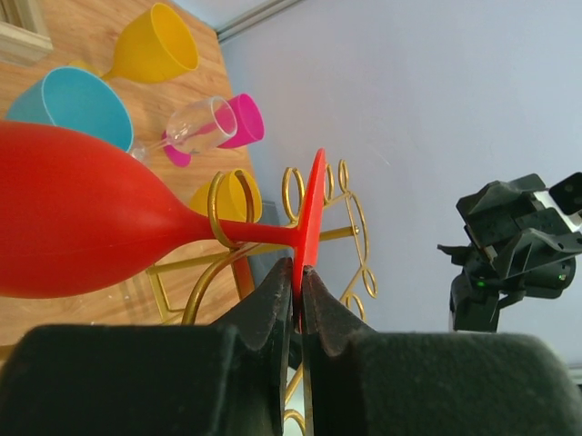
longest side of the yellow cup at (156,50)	11 cm
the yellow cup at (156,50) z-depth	42 cm
